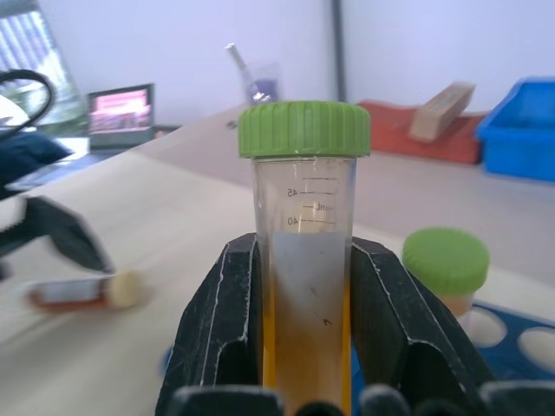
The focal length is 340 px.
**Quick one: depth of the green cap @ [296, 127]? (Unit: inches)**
around 2.9 in

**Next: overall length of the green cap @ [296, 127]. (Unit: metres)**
around 0.031 m

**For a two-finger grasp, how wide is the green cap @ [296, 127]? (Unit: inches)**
around 0.5 in

